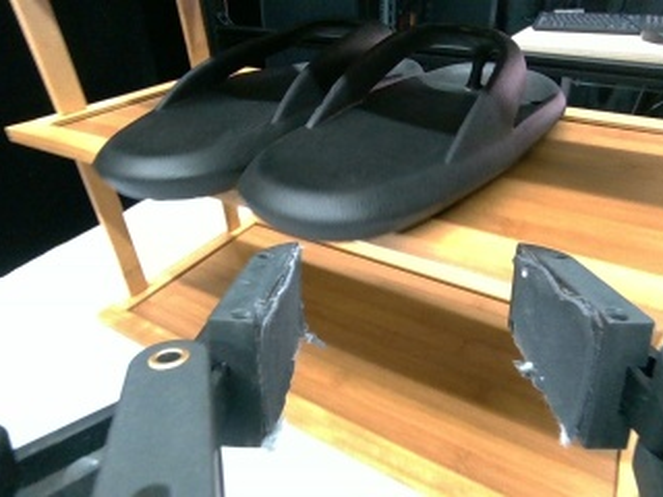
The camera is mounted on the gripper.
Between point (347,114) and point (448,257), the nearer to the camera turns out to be point (448,257).
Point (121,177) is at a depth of 207 mm.
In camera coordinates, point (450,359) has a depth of 370 mm.
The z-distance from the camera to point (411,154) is 200 mm.
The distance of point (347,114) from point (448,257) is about 109 mm.
